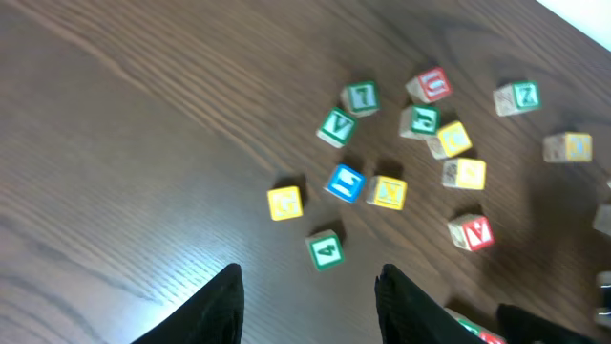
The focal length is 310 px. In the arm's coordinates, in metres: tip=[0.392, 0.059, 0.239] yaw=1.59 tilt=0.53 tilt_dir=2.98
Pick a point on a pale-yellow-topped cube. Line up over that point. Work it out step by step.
Pale-yellow-topped cube: at (452, 135)
Spot straight below the gripper: (283, 220)
Offset right in the picture ~ 0.177 m
Offset up in the picture ~ 0.091 m
Picture right, in the arm's axes = (cos(yaw), sin(yaw)) = (cos(1.59), sin(1.59)) = (-0.019, 1.000)
Picture up, in the arm's axes = (-sin(yaw), cos(yaw)) = (-1.000, -0.019)
Move = offset right * picture right + offset up * picture up = 0.177 * (-0.019, 1.000) + 0.091 * (-1.000, -0.019) = (-0.094, 0.175) m
Goal = tip + move = (0.392, 0.059) + (-0.094, 0.175) = (0.298, 0.234) m
Length of the move = sqrt((-0.094)**2 + 0.175**2) = 0.199 m
Lined up before the move (within 0.02 m)? 0.199 >= 0.02, so no
